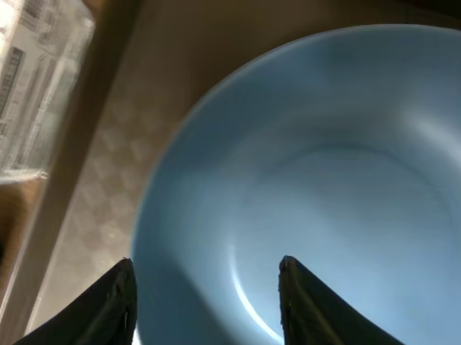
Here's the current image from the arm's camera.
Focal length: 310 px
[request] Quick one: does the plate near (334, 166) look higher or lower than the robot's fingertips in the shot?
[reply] The plate near (334, 166) is higher in the shot.
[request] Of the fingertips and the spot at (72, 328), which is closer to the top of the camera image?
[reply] The fingertips are nearer the top of the camera image than the spot at (72, 328).
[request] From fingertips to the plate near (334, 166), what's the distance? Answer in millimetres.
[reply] 109 mm in a straight line.
